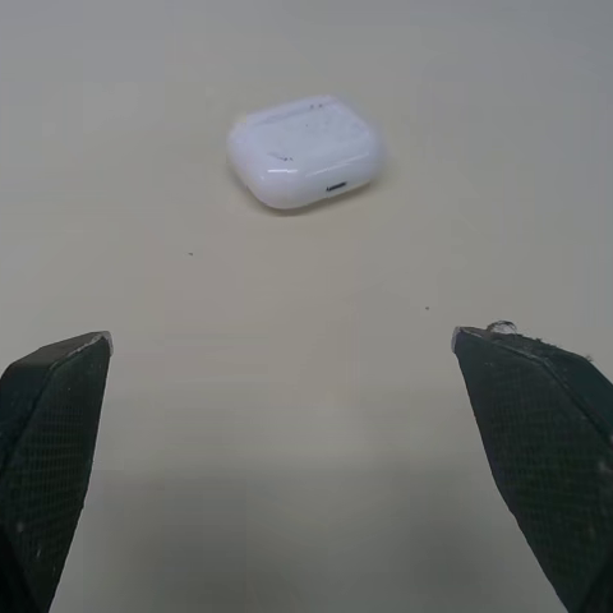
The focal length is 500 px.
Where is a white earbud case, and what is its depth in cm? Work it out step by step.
Pixel: (304, 152)
Edge pixels: (238, 173), (370, 129)
Apparent span = √((370 - 238)² + (173 - 129)²) = 139 px
Physical span ≈ 5.1 cm
Depth = focal length × physical span / apparent span = 500 × 5.1 / 139 = 18.3 cm
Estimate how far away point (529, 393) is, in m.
0.07
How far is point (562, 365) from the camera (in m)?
0.07
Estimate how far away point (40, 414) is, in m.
0.07
